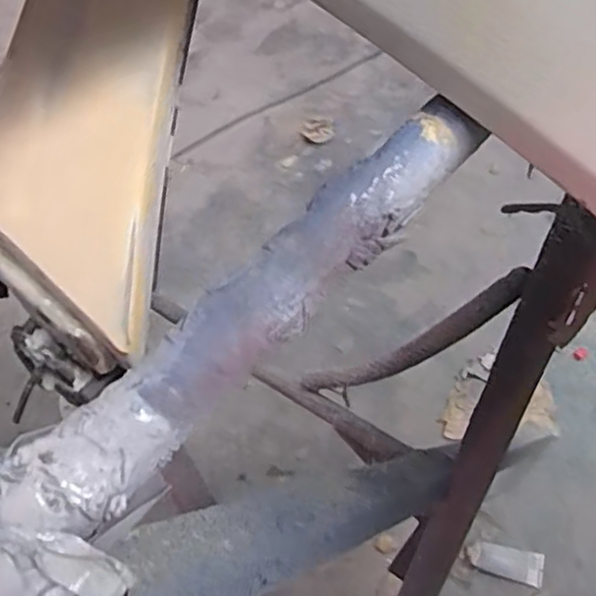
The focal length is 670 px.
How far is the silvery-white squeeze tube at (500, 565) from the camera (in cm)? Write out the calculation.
Endpoints: (466, 555), (543, 572)
Real span ≈ 12.4 cm
Apparent span = √((543 - 466)² + (572 - 555)²) = 79 px
Distance = focal length × real span / apparent span = 670 × 12.4 / 79 = 105.2 cm
